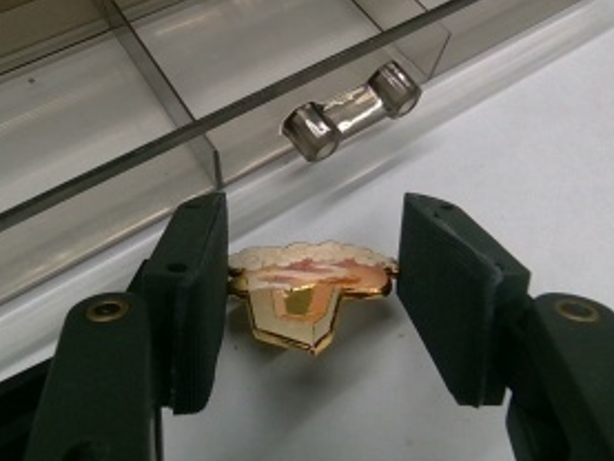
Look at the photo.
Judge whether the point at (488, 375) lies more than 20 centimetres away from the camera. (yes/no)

No.

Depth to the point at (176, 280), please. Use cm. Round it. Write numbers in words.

Seven centimetres.

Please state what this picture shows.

The picture shows a small gold-edged, pin-like object between two dark gripper fingers on a white surface, beside a clear plastic container with compartments.

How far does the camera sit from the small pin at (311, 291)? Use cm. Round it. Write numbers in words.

Nine centimetres.

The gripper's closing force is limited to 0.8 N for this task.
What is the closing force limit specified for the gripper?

The closing force limit is 0.8 N.

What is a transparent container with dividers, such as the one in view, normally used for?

It is normally used for storing and sorting small items.

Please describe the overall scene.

Two dark gripper fingers extend from the lower part of the view, with a small decorative object with gold-coloured edges between them. Behind it stands a transparent plastic container with internal dividers and a shiny latch-like fitting on its side. The container and the object rest on a plain white surface.

